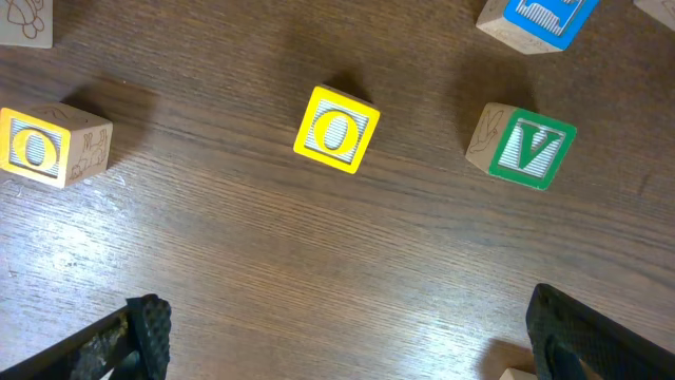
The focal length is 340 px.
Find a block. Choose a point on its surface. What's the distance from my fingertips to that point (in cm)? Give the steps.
Where the fingertips would meet: at (334, 312), depth ≈ 9.5 cm
Block: at (521, 140), depth ≈ 14.7 cm
Forward = object depth - fingertip depth = 14.7 - 9.5 = 5.2 cm
Right of the fingertips ≈ 8.1 cm
Down from the fingertips ≈ -5.5 cm
Total distance = √(forward² + right² + down²) = √(5.2² + 8.1² + (-5.5)²) = 11.1 cm
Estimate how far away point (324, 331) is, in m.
0.22
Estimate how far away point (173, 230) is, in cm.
20.1
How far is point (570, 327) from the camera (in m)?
0.07
